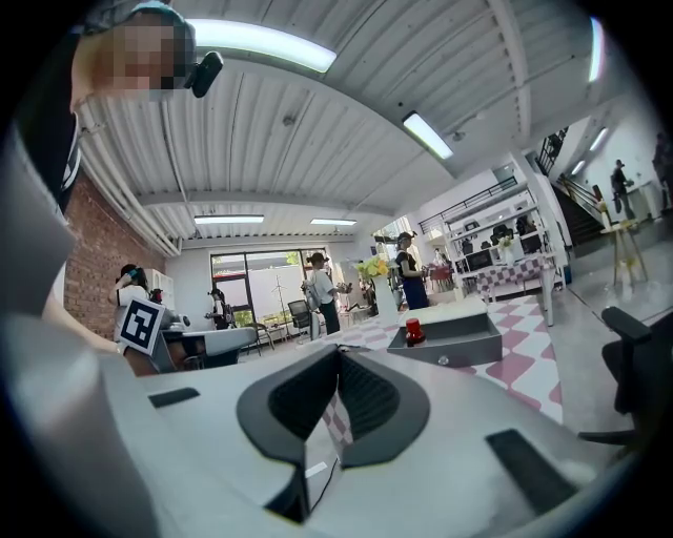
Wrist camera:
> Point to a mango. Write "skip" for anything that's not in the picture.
skip
